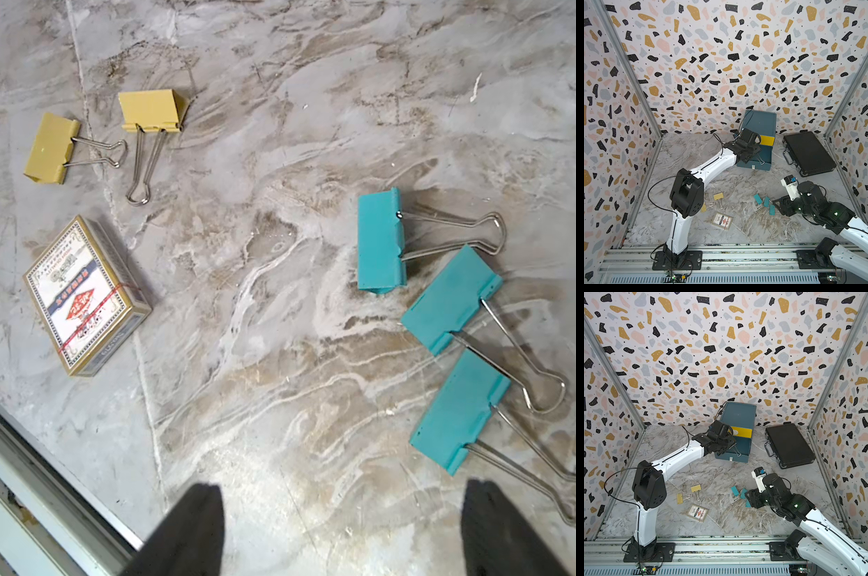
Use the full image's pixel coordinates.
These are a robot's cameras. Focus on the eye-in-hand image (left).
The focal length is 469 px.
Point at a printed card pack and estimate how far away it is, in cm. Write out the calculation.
Position in the image: (88, 292)
Endpoints: (59, 234), (113, 351)
Size in the image = sqrt((113 - 59)^2 + (351 - 234)^2) = 129 px
Real size ≈ 9.1 cm
Distance from the camera = focal length * real size / size in the image = 469 * 9.1 / 129 = 33.1 cm
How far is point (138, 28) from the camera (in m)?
0.390
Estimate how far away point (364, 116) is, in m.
0.298
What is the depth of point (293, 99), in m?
0.318
